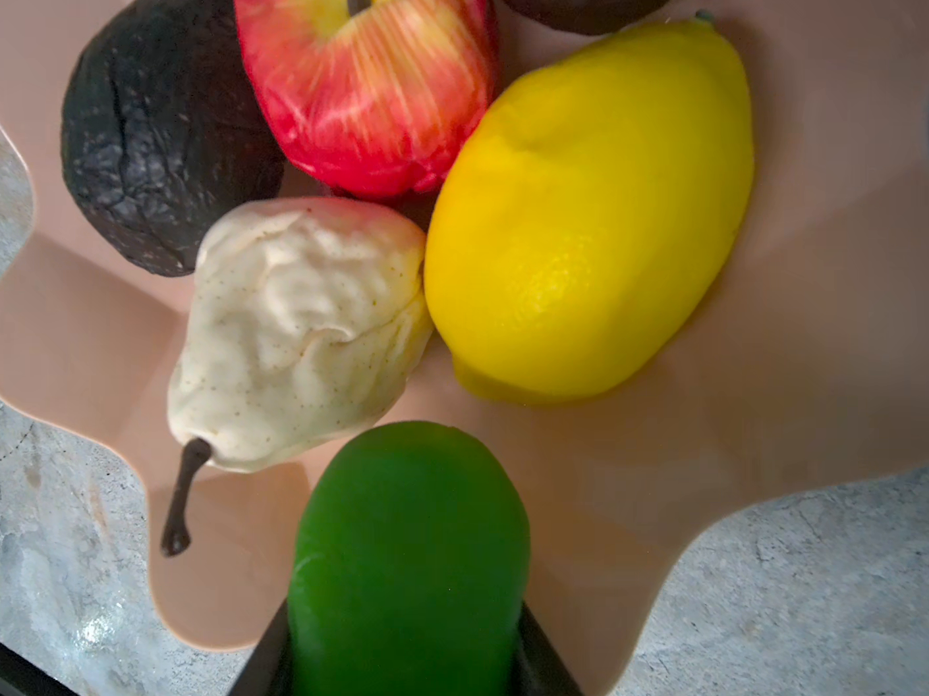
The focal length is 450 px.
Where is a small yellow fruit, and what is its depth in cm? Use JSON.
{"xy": [591, 203], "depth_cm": 8.1}
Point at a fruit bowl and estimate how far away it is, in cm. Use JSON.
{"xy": [838, 365], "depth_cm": 8.9}
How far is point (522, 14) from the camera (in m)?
0.100
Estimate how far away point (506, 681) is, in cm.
7.5
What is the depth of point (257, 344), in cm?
9.5
